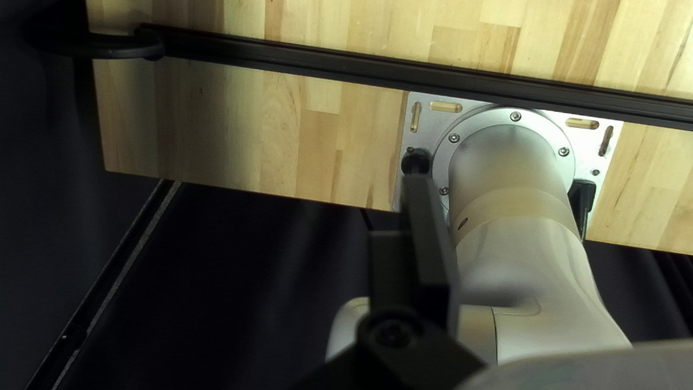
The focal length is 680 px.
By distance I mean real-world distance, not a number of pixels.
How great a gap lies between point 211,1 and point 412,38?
0.171 m

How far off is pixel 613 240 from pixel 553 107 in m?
0.165

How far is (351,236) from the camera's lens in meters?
0.963

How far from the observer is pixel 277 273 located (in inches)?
35.32

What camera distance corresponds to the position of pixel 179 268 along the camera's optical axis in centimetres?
88.5

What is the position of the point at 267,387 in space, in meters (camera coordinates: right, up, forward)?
(-0.091, -0.222, 0.778)

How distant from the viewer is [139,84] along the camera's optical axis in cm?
62.3

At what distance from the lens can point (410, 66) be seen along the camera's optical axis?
1.894ft

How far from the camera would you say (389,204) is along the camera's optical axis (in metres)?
0.664

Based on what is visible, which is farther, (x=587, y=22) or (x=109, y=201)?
(x=109, y=201)

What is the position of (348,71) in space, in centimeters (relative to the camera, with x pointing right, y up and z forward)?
(0.2, 10.5, 58.2)

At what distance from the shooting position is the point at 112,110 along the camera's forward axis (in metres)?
0.643

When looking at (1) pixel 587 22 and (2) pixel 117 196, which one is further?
(2) pixel 117 196

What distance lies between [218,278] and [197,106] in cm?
31.7

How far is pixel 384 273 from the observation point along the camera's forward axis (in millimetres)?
122

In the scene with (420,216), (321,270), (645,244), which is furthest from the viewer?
(321,270)

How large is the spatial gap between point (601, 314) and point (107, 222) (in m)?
0.644

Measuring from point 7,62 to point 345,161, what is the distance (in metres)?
0.317

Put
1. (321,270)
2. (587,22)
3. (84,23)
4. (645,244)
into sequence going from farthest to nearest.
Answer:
(321,270) > (645,244) > (84,23) > (587,22)

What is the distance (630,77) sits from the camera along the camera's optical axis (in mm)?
568

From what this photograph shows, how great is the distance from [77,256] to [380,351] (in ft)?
2.486

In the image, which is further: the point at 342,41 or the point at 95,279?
the point at 95,279

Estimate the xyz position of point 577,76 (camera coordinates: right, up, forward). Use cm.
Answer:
(19.5, 10.0, 57.3)
